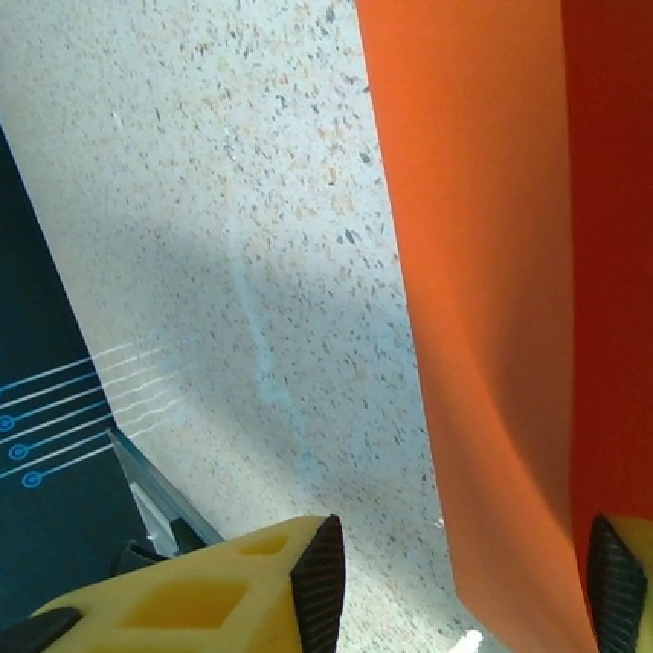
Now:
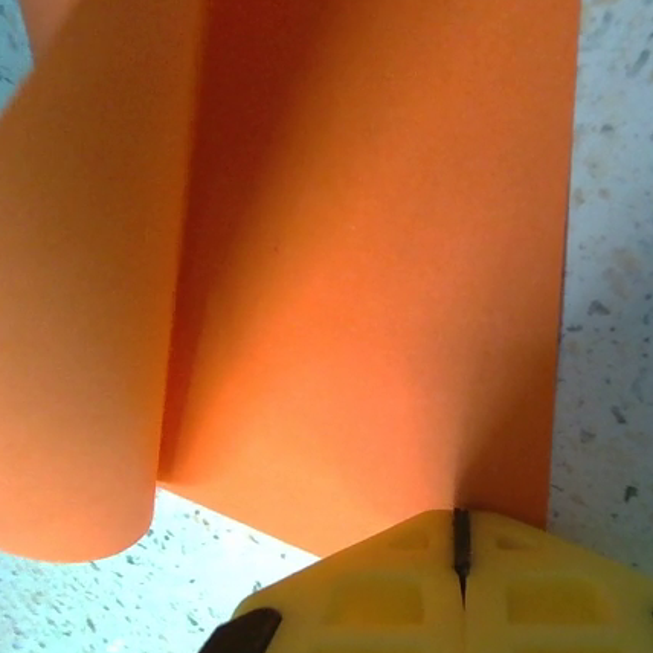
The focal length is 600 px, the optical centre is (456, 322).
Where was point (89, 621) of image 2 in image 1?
out of view
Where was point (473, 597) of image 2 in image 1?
on the gripper
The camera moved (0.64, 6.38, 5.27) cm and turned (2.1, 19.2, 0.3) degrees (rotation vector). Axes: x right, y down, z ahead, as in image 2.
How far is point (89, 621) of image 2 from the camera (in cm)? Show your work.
Match in image 1: out of view, so can't triangulate
Depth by eye ≈ 18.2 cm
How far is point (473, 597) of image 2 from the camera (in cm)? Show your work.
Match in image 1: it moves with the camera, so can't triangulate
Depth by eye ≈ 6.5 cm
